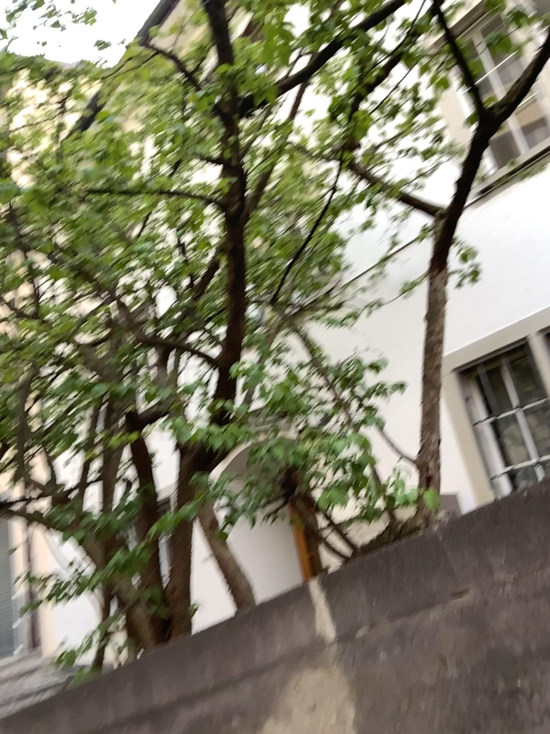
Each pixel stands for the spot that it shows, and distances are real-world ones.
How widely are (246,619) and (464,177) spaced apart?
54.3 inches

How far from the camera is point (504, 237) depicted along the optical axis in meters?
4.59

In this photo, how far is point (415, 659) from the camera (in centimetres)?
129

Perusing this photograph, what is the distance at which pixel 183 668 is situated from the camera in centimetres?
166

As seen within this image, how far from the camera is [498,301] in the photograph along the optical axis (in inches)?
180

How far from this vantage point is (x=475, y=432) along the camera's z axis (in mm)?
4793

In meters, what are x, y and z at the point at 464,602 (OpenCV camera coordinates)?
(0.39, 0.49, 1.26)

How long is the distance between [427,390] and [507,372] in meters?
2.86

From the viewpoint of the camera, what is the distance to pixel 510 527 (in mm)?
1231

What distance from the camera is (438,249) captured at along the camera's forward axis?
2.04 metres

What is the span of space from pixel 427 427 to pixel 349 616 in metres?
0.70

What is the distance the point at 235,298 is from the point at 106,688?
4.17ft

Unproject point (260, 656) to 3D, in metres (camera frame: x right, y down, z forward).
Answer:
(-0.04, 0.72, 1.52)

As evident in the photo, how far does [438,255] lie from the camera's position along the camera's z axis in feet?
6.75

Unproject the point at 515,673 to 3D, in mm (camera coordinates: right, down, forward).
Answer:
(456, 587, 1166)

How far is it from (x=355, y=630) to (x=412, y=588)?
18 centimetres

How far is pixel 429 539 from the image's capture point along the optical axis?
1322 mm
